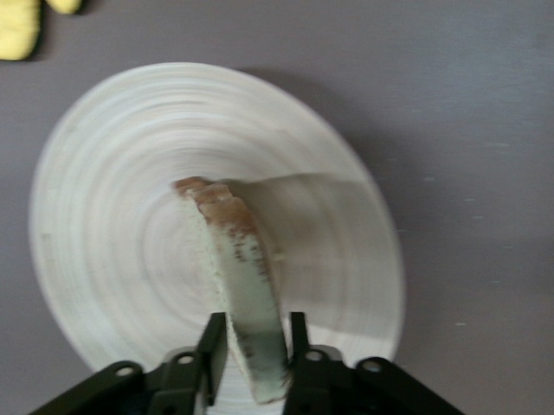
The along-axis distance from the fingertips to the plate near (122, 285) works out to 13 cm.
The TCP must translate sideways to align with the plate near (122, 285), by 13 cm to the left.
